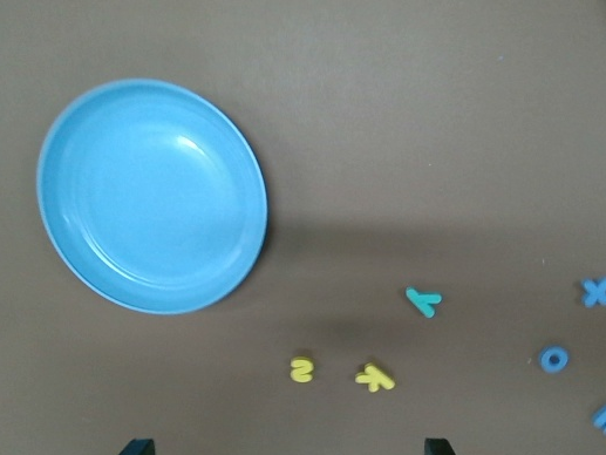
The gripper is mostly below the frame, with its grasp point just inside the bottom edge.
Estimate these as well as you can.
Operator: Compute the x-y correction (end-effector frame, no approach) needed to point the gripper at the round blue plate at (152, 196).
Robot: 5.4 inches left / 4.4 inches up
